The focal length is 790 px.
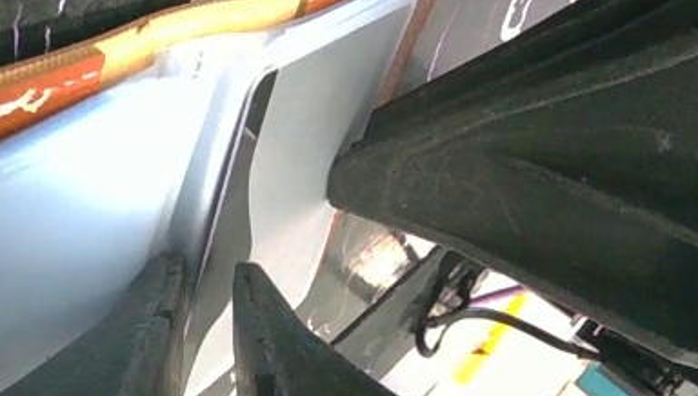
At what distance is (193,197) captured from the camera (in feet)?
0.433

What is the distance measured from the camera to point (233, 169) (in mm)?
137

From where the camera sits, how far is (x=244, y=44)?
0.399 feet

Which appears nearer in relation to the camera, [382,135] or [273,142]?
[273,142]

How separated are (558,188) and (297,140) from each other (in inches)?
1.97

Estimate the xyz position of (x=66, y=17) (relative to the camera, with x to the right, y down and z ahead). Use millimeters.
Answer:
(-34, -22, 91)

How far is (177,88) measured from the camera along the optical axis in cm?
11.3

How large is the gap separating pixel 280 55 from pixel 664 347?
9.1 centimetres

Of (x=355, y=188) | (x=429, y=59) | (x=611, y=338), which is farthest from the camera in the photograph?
(x=611, y=338)

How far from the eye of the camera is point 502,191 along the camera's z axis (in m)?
0.161

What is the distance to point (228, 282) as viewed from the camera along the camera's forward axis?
162 mm

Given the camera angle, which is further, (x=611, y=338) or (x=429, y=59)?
(x=611, y=338)

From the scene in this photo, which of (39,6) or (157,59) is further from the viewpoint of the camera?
(157,59)

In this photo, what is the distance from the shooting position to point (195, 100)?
0.118 meters

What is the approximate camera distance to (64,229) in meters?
0.107

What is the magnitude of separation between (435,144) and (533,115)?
0.019 meters

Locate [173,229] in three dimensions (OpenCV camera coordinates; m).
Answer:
(-0.031, 0.006, 0.135)

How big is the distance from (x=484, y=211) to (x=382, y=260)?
5.76 inches

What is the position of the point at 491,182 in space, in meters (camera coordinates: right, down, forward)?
(0.027, -0.003, 0.161)

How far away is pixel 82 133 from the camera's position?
99 mm

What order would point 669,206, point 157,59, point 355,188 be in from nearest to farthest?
1. point 157,59
2. point 669,206
3. point 355,188

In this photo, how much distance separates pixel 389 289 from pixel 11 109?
28.4cm

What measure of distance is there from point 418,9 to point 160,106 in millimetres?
79
